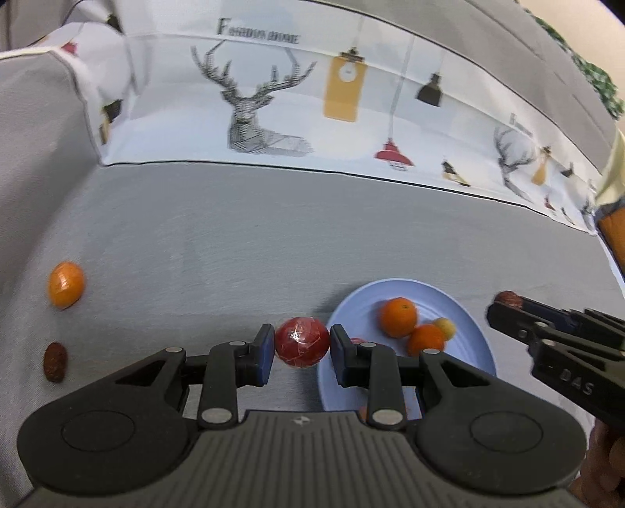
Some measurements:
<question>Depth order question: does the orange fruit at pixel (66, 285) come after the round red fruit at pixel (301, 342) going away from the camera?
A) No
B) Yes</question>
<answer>B)</answer>
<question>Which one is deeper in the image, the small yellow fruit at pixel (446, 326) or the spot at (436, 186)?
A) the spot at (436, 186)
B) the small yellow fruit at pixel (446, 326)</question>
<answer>A)</answer>
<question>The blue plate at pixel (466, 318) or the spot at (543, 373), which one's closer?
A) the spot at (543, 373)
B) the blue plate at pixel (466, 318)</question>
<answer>A)</answer>
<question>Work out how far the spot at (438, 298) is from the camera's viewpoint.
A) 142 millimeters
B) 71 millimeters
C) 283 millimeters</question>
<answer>C)</answer>
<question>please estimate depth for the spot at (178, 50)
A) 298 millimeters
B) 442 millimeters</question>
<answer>A)</answer>
